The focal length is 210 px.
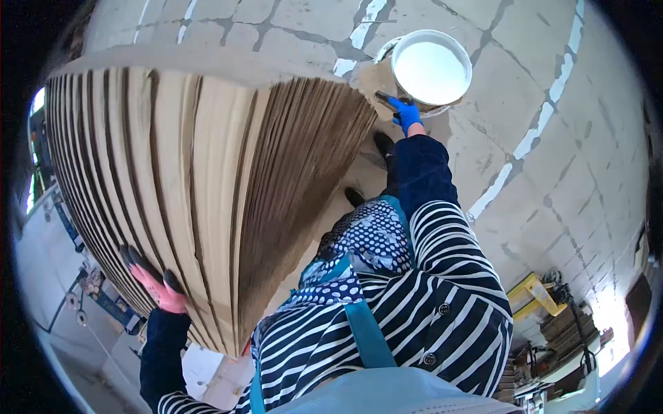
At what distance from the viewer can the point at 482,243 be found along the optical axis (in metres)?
1.245

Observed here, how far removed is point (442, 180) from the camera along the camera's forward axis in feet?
1.178

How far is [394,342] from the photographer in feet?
0.565

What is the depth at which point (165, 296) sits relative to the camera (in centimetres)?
25.7

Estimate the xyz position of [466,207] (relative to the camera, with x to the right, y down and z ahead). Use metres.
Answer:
(0.781, -0.028, 1.129)

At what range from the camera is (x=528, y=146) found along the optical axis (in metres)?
0.781

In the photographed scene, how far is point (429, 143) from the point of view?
397 millimetres

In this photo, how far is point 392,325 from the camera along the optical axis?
0.629 ft

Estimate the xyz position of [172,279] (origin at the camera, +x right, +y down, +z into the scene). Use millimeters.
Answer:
(-278, 114, 262)

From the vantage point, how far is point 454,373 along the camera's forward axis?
126mm

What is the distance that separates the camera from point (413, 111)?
51.4cm
